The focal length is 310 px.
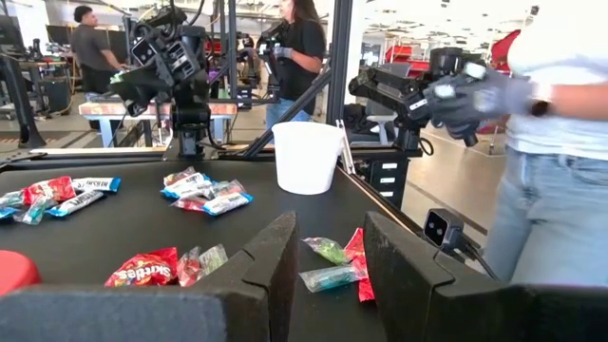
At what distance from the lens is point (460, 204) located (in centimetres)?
279.4

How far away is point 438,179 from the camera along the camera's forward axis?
3.41 metres

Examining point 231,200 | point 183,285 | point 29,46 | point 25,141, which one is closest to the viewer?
point 183,285

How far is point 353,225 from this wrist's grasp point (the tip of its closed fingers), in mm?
403

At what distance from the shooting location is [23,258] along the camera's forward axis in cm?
34.1

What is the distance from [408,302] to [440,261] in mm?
12

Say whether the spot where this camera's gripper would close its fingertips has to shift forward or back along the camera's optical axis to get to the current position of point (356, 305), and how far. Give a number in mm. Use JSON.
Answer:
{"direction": "forward", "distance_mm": 224}

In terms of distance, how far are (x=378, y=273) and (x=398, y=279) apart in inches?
0.56

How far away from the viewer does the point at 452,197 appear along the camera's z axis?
2956 millimetres

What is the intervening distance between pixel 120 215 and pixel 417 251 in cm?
53.6

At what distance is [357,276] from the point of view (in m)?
0.36

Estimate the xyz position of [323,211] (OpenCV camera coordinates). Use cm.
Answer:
(3.1, 6.7, 54.4)

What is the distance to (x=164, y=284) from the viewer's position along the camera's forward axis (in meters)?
0.35

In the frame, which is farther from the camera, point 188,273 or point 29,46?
point 29,46

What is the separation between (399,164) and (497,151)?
4.41 meters

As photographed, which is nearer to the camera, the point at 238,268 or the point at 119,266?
the point at 238,268

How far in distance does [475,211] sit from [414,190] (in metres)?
0.58

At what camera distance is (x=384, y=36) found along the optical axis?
13.841ft

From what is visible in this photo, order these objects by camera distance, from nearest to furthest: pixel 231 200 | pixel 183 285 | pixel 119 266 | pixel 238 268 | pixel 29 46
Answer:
1. pixel 238 268
2. pixel 183 285
3. pixel 119 266
4. pixel 231 200
5. pixel 29 46

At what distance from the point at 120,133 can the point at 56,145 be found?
2.71 m

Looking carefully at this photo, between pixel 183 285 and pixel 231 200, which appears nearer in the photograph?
pixel 183 285

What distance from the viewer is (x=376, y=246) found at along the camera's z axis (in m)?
0.09

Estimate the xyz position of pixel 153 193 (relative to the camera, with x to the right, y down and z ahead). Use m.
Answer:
(-0.287, 0.038, 0.576)

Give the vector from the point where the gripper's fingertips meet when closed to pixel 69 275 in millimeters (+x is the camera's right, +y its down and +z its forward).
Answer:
(-288, 101, 248)

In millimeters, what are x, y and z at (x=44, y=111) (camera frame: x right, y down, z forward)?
(-4332, -1022, 5029)

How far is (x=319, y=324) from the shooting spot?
0.31m

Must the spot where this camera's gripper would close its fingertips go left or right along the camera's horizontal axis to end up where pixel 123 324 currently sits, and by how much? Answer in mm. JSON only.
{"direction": "left", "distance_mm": 31}
